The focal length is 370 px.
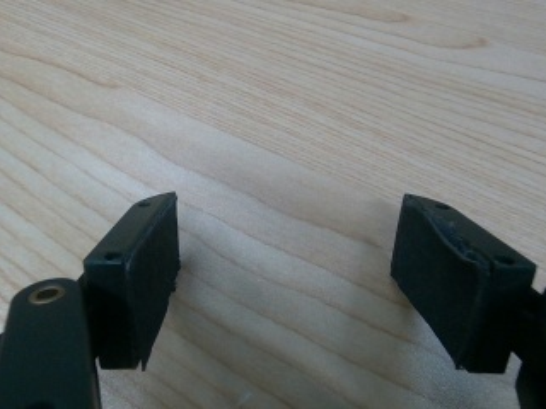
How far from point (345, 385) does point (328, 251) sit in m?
0.036

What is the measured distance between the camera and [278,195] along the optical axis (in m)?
0.119

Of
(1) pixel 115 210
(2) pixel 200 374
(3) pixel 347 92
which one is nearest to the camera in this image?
(2) pixel 200 374

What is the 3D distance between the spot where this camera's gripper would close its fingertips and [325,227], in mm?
14

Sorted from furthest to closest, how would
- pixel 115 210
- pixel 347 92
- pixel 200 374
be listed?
pixel 347 92 → pixel 115 210 → pixel 200 374

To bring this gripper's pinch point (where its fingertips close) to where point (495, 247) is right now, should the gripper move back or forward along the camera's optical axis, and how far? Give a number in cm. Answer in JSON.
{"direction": "back", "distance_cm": 4.4}

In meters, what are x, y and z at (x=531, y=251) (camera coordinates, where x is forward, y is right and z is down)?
(0.114, 0.077, 0.014)

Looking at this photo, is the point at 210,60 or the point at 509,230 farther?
the point at 210,60

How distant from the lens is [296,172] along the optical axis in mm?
124

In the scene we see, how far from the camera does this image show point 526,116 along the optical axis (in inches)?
5.53

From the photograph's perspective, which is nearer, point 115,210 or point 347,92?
point 115,210

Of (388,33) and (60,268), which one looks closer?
(60,268)

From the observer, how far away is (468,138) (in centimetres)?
13.4

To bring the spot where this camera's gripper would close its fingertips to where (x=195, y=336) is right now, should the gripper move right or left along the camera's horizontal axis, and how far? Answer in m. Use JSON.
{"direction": "left", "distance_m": 0.022}

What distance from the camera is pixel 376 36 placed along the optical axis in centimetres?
16.0

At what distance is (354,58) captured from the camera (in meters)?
0.153

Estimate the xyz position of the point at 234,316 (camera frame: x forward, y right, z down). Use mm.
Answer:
(100, -11, 30)

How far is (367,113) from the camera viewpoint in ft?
0.454

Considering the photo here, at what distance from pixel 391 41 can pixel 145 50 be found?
103 millimetres

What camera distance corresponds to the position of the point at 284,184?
12.1 centimetres

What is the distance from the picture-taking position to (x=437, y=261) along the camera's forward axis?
0.250 feet

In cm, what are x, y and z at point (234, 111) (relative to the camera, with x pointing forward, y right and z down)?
(13.6, -1.4, -3.4)

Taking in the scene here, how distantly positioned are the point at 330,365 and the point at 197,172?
70 millimetres

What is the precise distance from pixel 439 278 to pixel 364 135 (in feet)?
0.227

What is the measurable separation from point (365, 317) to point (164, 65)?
0.391 ft

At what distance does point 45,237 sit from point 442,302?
0.108m

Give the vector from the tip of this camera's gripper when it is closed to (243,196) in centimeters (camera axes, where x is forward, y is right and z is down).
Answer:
(0.6, -1.1, -0.9)
